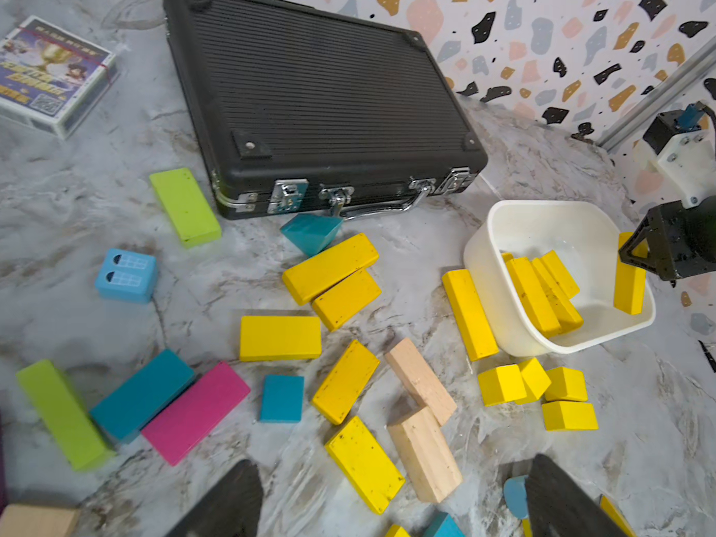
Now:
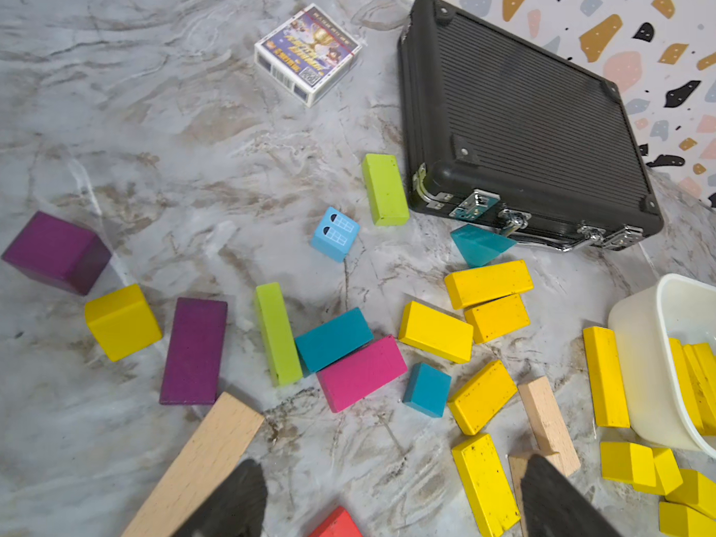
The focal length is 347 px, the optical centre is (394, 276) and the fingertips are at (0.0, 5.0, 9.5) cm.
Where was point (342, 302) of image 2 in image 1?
[159, 346]
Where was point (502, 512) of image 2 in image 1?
[384, 483]
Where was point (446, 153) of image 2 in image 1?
[230, 152]
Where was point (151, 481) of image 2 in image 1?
out of view
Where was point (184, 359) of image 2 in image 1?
out of view
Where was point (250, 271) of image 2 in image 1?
[23, 353]
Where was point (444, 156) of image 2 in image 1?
[228, 156]
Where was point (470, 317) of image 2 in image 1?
[316, 308]
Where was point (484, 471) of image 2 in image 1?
[358, 453]
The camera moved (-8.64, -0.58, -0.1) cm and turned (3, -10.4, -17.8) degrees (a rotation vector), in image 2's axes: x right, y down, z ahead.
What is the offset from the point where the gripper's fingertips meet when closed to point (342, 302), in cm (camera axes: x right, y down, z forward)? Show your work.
Same point in image 1: (159, 346)
Lens distortion: small
Corrected for the turn = (159, 346) rotated by (-3, 10.4, 17.8) degrees = (228, 297)
Disparity in x = 228 - 342 = -114 px
Pixels from centre = 228 - 394 = -166 px
Depth = (focal length × move right - pixels from centre × move ahead) / disparity = (347 × (-8.64) - (-166) × (-0.1)) / (-114) = (-2998.08 - 16.6) / (-114) = -3014.68 / (-114) = 26.4 cm
Right of the camera ≈ -4.0 cm
Down from the camera ≈ 1.8 cm
From the fingertips = (right, down, depth) - fingertips = (-4.0, 1.8, 26.4) - (0.0, 5.0, 9.5) = (-4.0, -3.2, 16.9) cm
If I closed now, would that point be between the fingertips? no
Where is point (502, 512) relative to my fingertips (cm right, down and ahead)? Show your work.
Same point in image 1: (384, 483)
Lens distortion: small
Corrected for the turn = (384, 483) rotated by (-3, 10.4, 17.8) degrees = (379, 503)
Disparity in x = 379 - 502 = -123 px
Pixels from centre = 379 - 394 = -15 px
Depth = (focal length × move right - pixels from centre × move ahead) / disparity = (347 × (-8.64) - (-15) × (-0.1)) / (-123) = (-2998.08 - 1.5) / (-123) = -2999.58 / (-123) = 24.4 cm
Right of the camera ≈ 7.6 cm
Down from the camera ≈ 15.5 cm
From the fingertips = (right, down, depth) - fingertips = (7.6, 15.5, 24.4) - (0.0, 5.0, 9.5) = (7.6, 10.5, 14.9) cm
If I closed now, would that point be between the fingertips? no
